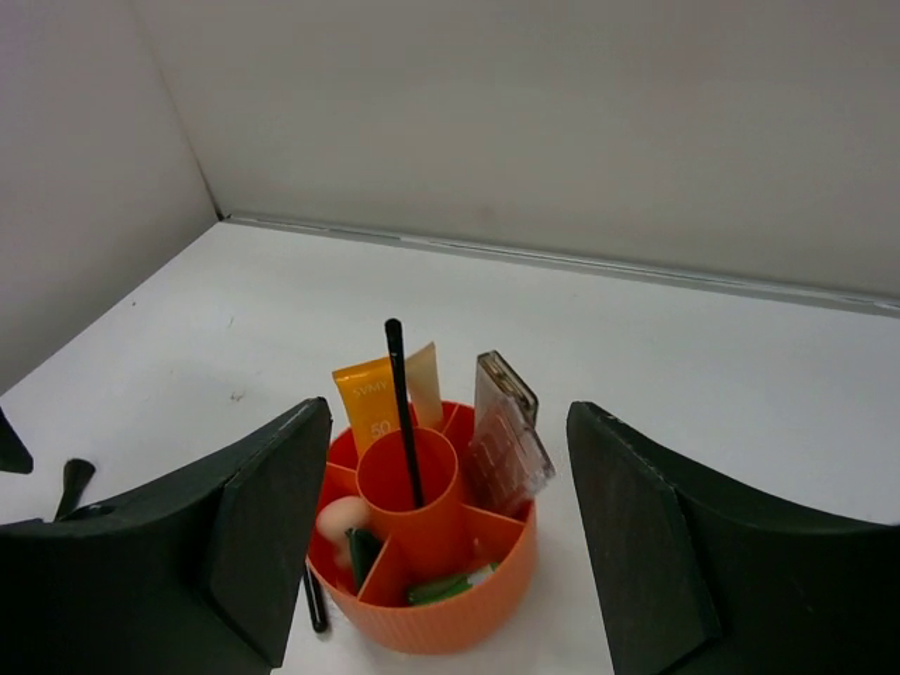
[INFO] the holder at 445,537 approach depth from fingertips: 4.4cm
